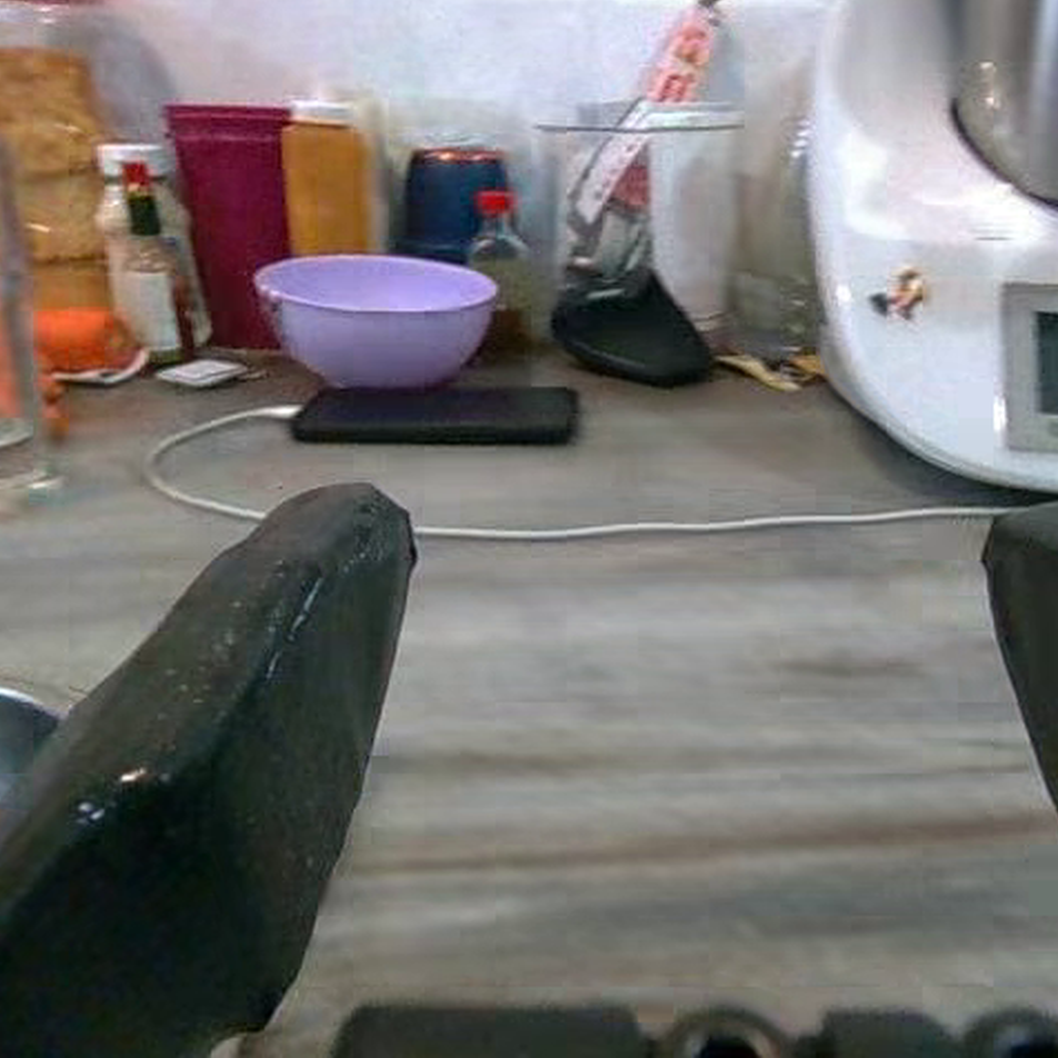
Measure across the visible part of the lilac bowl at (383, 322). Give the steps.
True size ≈ 12.1 cm
Opposite edges: (272, 322), (487, 322)
Size in the image = 487 − 272 = 215 px
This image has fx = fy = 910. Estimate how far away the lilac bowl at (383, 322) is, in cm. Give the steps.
Distance from the camera = focal length × true size / size in the image = 910 × 12.1 / 215 = 51.2 cm
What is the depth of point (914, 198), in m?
0.450
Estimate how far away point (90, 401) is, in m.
0.527
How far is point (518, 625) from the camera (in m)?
0.315
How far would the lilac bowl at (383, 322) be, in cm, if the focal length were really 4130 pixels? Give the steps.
Distance from the camera = focal length × true size / size in the image = 4130 × 12.1 / 215 = 232.4 cm
